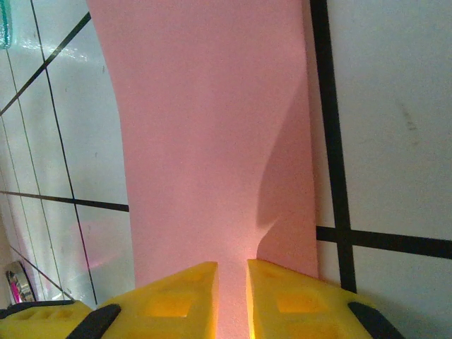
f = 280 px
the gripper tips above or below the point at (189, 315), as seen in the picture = above
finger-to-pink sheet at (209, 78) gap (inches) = 2.6
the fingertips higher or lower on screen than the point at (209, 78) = lower
